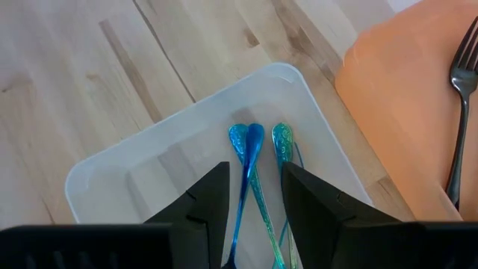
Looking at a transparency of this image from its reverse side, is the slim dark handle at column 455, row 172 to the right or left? left
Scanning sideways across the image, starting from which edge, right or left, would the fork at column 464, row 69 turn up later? left
